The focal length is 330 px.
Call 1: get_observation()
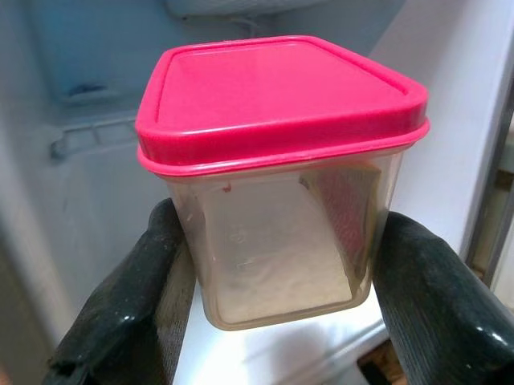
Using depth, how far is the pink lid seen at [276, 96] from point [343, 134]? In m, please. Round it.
0.02
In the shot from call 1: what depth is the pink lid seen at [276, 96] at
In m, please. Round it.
0.08
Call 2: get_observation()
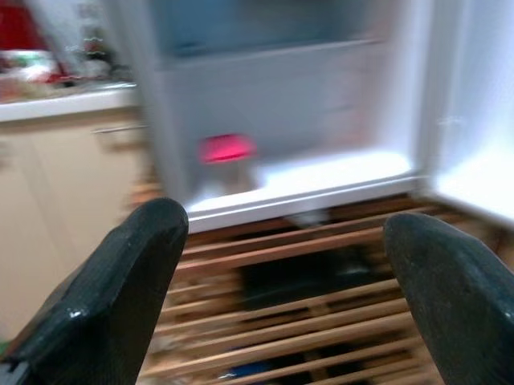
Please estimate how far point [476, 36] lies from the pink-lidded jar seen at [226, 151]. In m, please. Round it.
0.33
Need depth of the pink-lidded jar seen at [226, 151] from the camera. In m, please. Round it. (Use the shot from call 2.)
0.49
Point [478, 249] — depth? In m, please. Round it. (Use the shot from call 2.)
0.07
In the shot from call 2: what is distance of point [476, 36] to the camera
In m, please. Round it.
0.32
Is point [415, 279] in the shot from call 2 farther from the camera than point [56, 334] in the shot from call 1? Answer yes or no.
no
